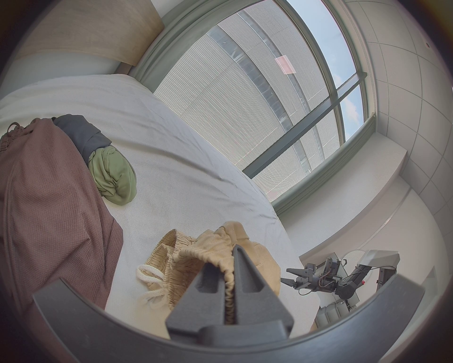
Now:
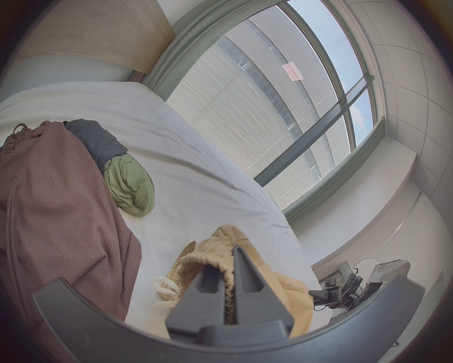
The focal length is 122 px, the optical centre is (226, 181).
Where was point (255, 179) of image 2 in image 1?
[243, 170]
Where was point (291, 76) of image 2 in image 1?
[284, 69]
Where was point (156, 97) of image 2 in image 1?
[143, 89]
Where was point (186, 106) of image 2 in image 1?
[174, 98]
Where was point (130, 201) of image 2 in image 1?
[113, 190]
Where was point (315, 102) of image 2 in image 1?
[308, 96]
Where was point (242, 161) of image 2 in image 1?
[231, 153]
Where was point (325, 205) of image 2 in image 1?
[313, 197]
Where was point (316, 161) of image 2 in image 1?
[307, 155]
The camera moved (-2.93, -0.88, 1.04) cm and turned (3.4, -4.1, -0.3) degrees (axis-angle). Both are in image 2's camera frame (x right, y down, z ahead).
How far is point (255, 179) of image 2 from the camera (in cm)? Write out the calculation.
Same point in image 1: (243, 170)
Lens distortion: small
Corrected for the turn = (243, 170) rotated by (-3.4, 4.1, 0.3) degrees = (252, 177)
Disparity in x = 252 - 255 = -3 px, too small to triangulate
Estimated depth ≈ 157.3 cm
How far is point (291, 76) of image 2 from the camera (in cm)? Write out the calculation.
Same point in image 1: (284, 69)
Lens distortion: too large to triangulate
Estimated depth ≈ 92.7 cm
